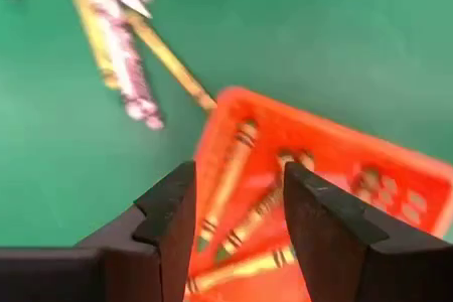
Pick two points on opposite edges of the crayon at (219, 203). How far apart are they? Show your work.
Physical span ~ 9.1 cm
Opposite edges: (201, 251), (252, 121)
Span in pixels = sqrt((252 - 201)**2 + (251 - 121)**2) = 140 px
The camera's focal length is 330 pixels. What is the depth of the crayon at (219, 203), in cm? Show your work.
Depth = focal length * physical span / span in pixels = 330 * 9.1 / 140 = 21.4 cm
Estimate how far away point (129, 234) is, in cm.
6.2
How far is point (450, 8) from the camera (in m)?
0.19
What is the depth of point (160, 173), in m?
0.22
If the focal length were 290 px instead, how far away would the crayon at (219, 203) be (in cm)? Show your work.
Depth = focal length * physical span / span in pixels = 290 * 9.1 / 140 = 18.9 cm
